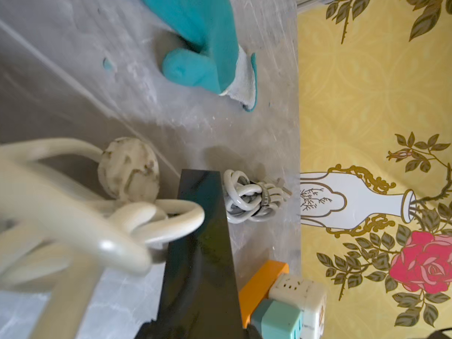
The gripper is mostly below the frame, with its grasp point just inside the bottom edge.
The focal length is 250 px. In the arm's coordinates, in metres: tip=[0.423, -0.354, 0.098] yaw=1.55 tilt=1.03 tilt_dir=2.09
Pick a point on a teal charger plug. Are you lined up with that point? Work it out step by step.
Teal charger plug: at (277, 318)
Where the gripper would land if lowered straight down: (73, 288)
Gap right in the image ≈ 0.192 m
Gap up in the image ≈ -0.074 m
Image right, in the arm's axes = (cos(yaw), sin(yaw)) = (cos(1.55), sin(1.55)) = (0.021, 1.000)
Image up, in the arm's axes = (-sin(yaw), cos(yaw)) = (-1.000, 0.021)
Move = gap right * image right + gap up * image up = 0.192 * (0.021, 1.000) + (-0.074) * (-1.000, 0.021) = (0.078, 0.190) m
Goal = tip + move = (0.423, -0.354) + (0.078, 0.190) = (0.501, -0.164) m
Length of the move = sqrt(0.078^2 + 0.190^2) = 0.205 m
Lined up (within 0.02 m)? 0.205 >= 0.02, so no
